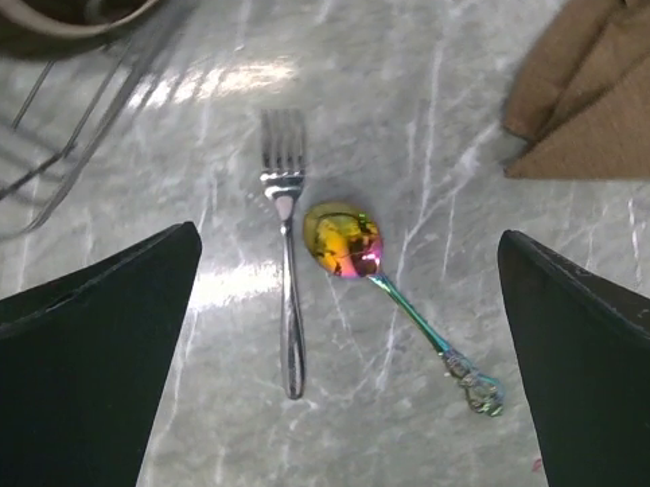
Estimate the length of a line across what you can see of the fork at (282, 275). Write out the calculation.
Real span ≈ 18.0 cm
Endpoints: (282, 110), (282, 385)
Span in the image = 385 − 110 = 275 px
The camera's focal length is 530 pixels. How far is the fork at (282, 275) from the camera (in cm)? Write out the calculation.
Depth = focal length × real span ÷ span in the image = 530 × 18.0 ÷ 275 = 34.7 cm
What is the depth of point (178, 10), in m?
0.311
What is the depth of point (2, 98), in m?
0.301
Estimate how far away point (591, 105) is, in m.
0.348
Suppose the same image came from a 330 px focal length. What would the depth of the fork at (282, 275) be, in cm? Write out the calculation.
Depth = focal length × real span ÷ span in the image = 330 × 18.0 ÷ 275 = 21.6 cm
